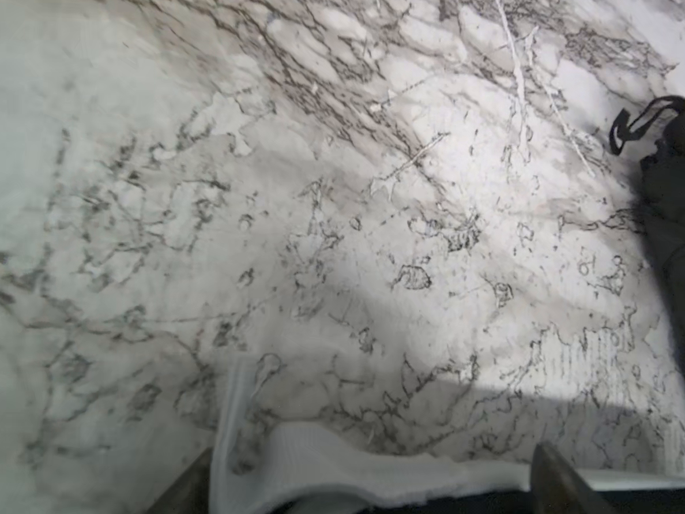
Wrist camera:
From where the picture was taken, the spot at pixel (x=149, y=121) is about 121 millimeters away.
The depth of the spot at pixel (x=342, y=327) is 126 millimeters.
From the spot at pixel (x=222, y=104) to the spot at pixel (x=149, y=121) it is 23 millimeters.
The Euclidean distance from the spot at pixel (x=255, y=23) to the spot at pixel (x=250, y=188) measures 59 millimeters.
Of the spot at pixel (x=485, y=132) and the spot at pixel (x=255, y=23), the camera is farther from the spot at pixel (x=485, y=132).
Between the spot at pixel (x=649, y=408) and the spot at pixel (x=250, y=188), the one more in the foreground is the spot at pixel (x=250, y=188).
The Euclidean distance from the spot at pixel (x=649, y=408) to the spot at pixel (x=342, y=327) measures 137 millimeters.
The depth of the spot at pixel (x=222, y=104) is 129 millimeters.
